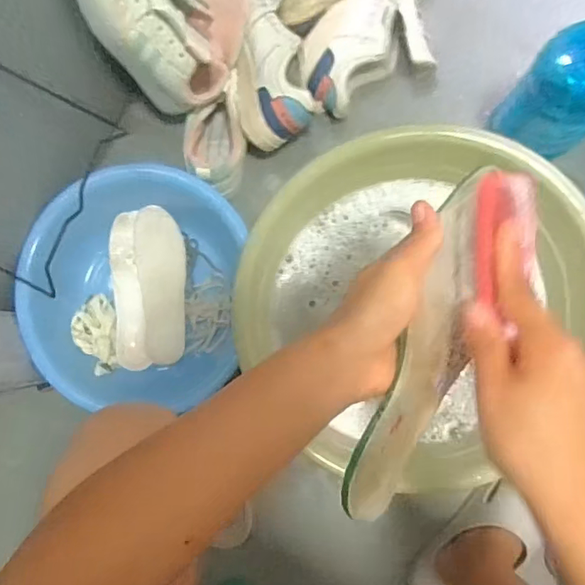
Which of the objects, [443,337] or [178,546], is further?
[443,337]

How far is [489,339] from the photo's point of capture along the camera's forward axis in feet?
1.033

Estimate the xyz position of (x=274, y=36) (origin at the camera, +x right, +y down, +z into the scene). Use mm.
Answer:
(-29, -312, 689)

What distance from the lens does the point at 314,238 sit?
67.5 cm

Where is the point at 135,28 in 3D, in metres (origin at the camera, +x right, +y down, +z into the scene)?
(-0.180, -0.289, 0.597)

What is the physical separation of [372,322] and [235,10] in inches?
22.79

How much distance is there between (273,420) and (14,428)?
0.712m

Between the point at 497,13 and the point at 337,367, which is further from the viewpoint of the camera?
the point at 497,13

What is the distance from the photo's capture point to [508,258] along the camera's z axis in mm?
320

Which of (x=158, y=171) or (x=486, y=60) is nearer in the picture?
(x=158, y=171)

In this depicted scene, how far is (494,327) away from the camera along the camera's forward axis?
0.319 metres

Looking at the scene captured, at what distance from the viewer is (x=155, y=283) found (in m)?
0.728

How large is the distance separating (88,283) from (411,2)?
1.864 feet

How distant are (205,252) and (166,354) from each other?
0.533ft

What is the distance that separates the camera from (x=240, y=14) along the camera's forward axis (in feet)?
2.342

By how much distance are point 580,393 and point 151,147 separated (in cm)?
66.3

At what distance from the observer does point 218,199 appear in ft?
2.242

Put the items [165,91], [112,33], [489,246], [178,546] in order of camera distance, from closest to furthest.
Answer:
[178,546], [489,246], [112,33], [165,91]

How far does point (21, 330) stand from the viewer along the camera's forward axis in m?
0.645

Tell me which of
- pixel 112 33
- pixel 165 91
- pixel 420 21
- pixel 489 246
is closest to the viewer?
pixel 489 246

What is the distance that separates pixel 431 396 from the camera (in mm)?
349

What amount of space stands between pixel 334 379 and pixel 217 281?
0.477 meters

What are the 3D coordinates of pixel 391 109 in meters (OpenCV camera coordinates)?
(0.133, -0.251, 0.788)
